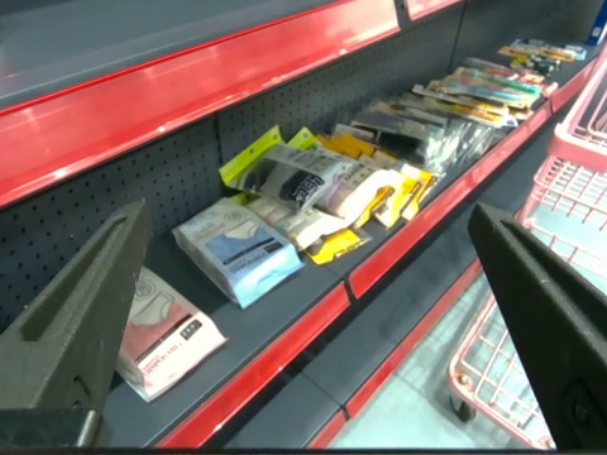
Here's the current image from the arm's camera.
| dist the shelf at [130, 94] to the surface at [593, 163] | 0.560 meters |
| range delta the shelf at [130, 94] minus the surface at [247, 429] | -0.609 meters |
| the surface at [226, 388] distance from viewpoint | 0.521 meters |
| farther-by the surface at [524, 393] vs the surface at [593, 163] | 0.496 meters |
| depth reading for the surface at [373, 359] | 0.974 meters |
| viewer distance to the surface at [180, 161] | 0.698 meters |
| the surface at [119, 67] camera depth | 0.226 meters |
